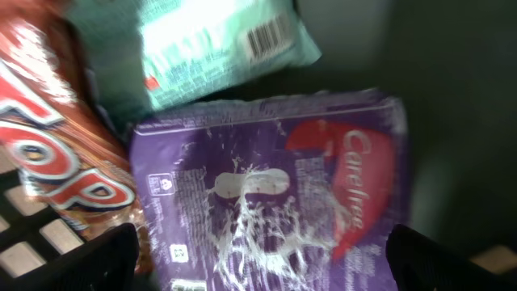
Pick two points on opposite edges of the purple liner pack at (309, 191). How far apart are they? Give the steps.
Physical size ≈ 12.0 cm
Opposite edges: (140, 197), (407, 189)
Size in pixels = √((407 - 140)² + (197 - 189)²) = 267 px
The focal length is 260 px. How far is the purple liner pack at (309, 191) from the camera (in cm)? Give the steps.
Distance = focal length · physical size / size in pixels = 260 · 12.0 / 267 = 11.7 cm
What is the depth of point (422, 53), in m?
0.144
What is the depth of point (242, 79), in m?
0.133
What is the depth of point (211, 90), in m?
0.131
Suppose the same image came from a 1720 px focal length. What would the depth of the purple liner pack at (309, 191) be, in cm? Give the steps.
Distance = focal length · physical size / size in pixels = 1720 · 12.0 / 267 = 77.3 cm
